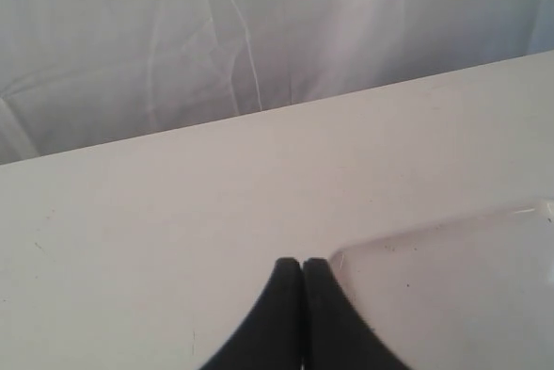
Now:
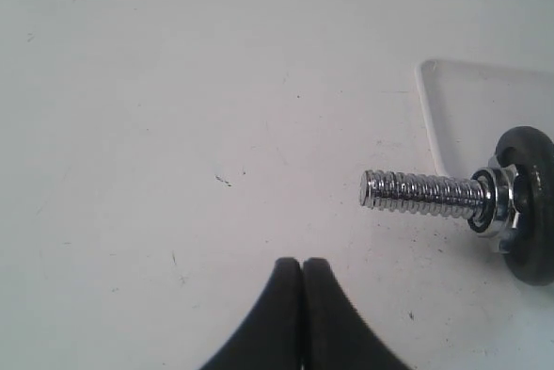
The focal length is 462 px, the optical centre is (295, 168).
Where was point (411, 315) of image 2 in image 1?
out of view
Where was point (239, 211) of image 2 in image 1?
out of view
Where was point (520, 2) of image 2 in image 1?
[402, 118]
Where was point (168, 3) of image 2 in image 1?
[51, 277]
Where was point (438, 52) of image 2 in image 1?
[344, 236]
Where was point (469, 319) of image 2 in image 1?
out of view
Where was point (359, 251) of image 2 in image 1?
out of view
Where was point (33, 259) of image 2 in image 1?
out of view
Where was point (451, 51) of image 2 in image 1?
[355, 230]
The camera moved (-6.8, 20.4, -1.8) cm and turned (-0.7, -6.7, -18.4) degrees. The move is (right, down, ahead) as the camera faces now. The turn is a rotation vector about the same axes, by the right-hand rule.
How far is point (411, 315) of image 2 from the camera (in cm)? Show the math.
Same point in image 1: out of view, so can't triangulate
Estimated depth ≈ 24.4 cm
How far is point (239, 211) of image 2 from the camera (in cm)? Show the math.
Same point in image 1: out of view, so can't triangulate
Estimated depth ≈ 28.4 cm
